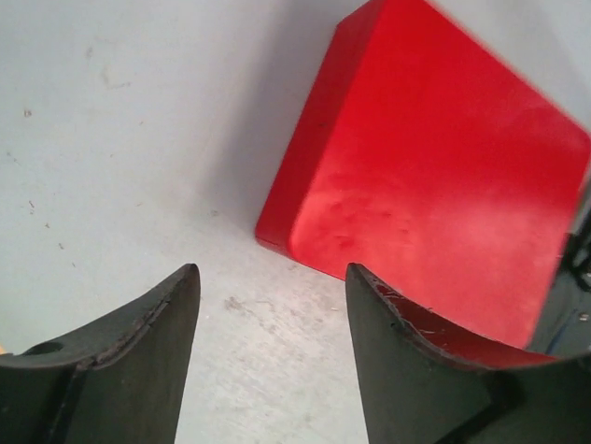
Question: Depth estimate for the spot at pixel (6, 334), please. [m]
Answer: 0.245

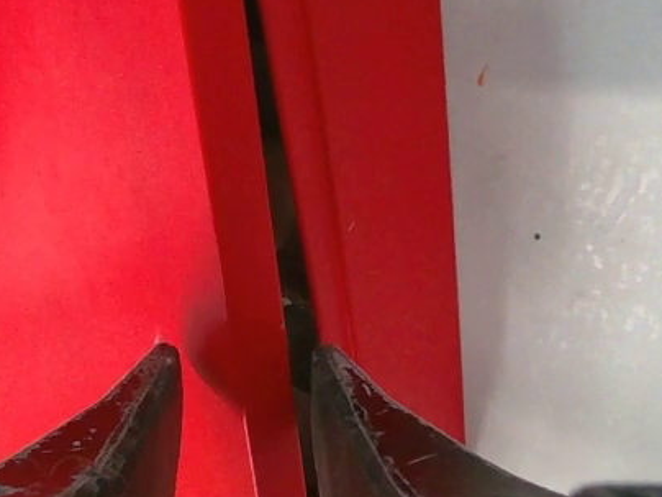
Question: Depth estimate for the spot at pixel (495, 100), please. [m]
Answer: 0.181

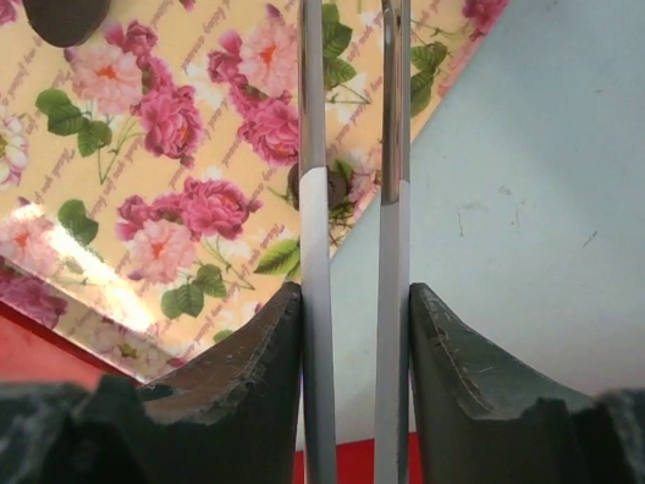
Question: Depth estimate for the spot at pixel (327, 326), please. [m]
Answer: 0.134

